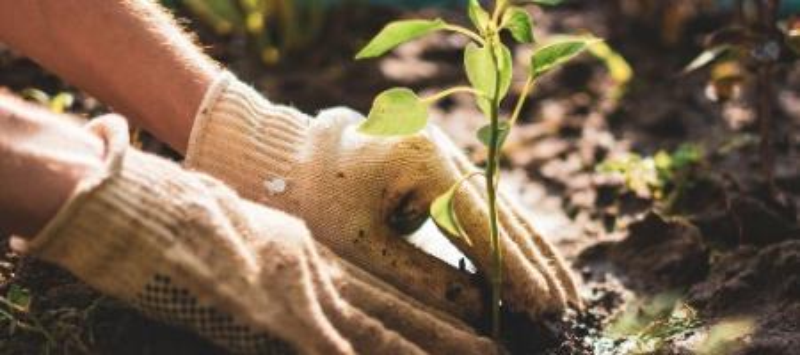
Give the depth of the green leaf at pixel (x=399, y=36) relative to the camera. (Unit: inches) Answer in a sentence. In camera coordinates, the green leaf at pixel (x=399, y=36) has a depth of 30 inches.
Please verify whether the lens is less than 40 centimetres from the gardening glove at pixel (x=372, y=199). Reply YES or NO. NO
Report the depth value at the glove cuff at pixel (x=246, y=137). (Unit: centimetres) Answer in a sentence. The distance between the lens and the glove cuff at pixel (x=246, y=137) is 87 centimetres.
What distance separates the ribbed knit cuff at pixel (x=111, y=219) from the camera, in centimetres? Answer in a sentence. The ribbed knit cuff at pixel (x=111, y=219) is at a depth of 74 centimetres.
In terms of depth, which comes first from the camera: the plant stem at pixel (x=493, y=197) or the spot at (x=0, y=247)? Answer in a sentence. Comparing the plant stem at pixel (x=493, y=197) with the spot at (x=0, y=247), the nearer to the camera is the plant stem at pixel (x=493, y=197).
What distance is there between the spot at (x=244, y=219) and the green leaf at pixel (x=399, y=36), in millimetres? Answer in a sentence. The actual distance between the spot at (x=244, y=219) and the green leaf at pixel (x=399, y=36) is close to 113 millimetres.
